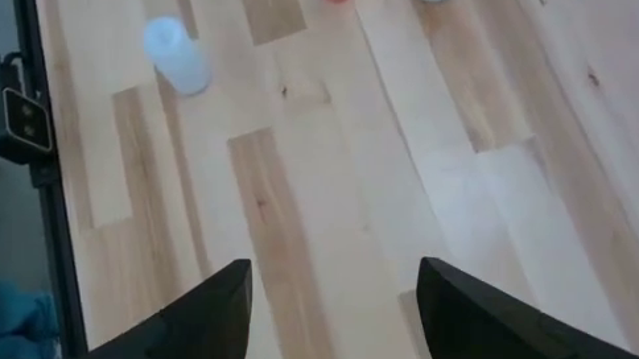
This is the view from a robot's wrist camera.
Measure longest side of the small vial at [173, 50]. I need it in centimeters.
6.3
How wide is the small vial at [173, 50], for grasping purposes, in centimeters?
3.3
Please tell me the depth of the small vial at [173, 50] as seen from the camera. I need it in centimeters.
30.1
